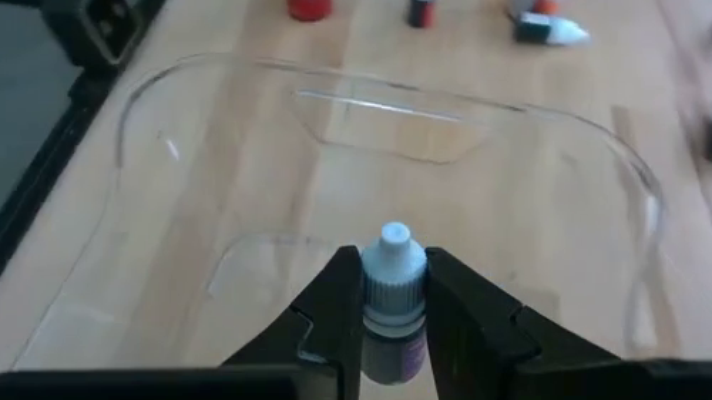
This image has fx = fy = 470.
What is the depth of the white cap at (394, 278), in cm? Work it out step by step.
Physical span ≈ 2.1 cm
Edge pixels: (394, 222), (394, 325)
Apparent span = 325 - 222 = 103 px
Depth = focal length * physical span / apparent span = 470 * 2.1 / 103 = 9.6 cm
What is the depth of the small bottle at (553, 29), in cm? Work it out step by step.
Physical span ≈ 5.0 cm
Edge pixels: (514, 27), (585, 32)
Apparent span = sqrt((585 - 514)^2 + (32 - 27)^2) = 71 px
Depth = focal length * physical span / apparent span = 470 * 5.0 / 71 = 33.1 cm
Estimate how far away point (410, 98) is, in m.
0.298
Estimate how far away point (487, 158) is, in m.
0.273
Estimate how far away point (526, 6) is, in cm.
32.9
